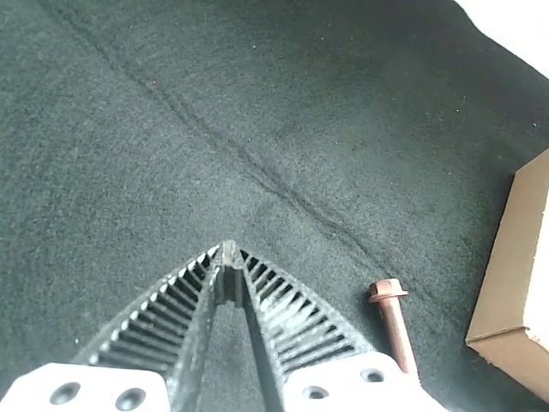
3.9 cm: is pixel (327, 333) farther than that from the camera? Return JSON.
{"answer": true}

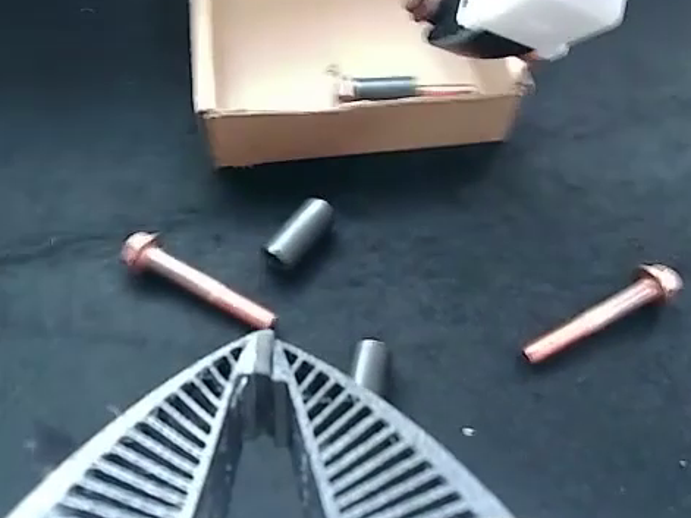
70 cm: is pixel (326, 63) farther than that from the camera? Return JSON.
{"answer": false}

